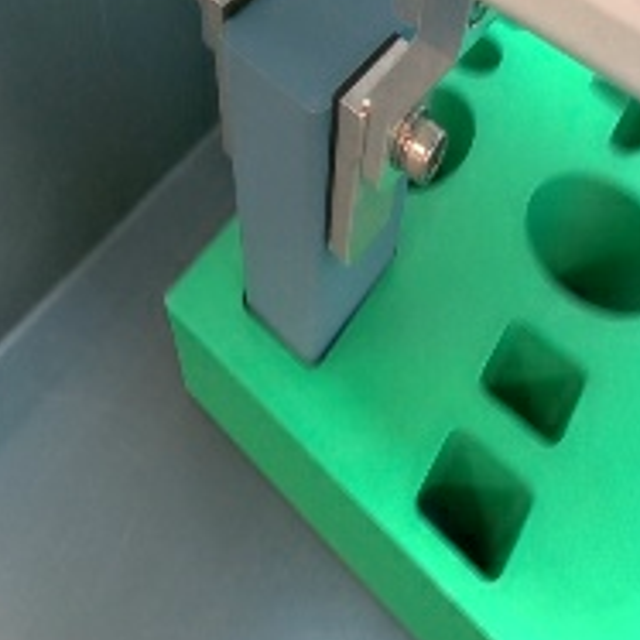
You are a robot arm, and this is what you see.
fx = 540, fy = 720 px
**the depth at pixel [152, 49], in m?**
Approximately 0.238 m.

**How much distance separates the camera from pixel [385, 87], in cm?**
Estimated at 11.1 cm.

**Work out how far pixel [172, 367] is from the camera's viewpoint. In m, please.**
The camera is 0.225 m from pixel [172, 367].

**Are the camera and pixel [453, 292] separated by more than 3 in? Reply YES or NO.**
YES

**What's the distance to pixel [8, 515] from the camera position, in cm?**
The depth is 19.4 cm.

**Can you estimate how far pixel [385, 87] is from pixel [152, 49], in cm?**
Somewhere around 16.7 cm.

